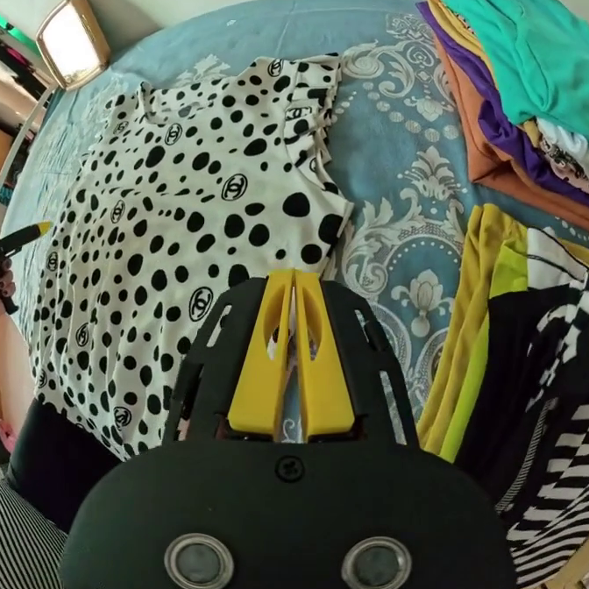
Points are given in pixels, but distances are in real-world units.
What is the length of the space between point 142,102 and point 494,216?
0.699 meters

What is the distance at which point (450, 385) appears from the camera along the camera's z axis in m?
0.217

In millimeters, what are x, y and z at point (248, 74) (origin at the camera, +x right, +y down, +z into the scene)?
(-77, -373, 311)

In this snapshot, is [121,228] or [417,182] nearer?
[417,182]

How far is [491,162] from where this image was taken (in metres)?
0.202

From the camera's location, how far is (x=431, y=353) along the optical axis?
0.241 m

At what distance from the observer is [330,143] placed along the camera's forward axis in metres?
0.293

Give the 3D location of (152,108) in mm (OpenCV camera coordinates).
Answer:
(-322, -415, 397)

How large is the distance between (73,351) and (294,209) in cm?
48.0

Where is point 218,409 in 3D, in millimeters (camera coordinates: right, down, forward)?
(-21, 32, 63)

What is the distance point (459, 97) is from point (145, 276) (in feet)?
1.687

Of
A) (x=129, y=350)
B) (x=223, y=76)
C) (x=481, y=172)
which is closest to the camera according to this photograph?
(x=481, y=172)

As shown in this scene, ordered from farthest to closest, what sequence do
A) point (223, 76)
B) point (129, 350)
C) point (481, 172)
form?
point (223, 76)
point (129, 350)
point (481, 172)

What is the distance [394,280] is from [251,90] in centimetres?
37.8

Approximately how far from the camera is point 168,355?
0.297 meters

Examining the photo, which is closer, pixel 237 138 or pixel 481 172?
pixel 481 172

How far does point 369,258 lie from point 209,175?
0.265 meters

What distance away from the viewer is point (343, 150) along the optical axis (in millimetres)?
288

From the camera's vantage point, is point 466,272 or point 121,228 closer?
point 466,272

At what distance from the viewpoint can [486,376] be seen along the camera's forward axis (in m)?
0.158

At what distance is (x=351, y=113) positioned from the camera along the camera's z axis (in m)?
0.292

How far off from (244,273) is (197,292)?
0.232 feet

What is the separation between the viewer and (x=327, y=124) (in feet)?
0.964
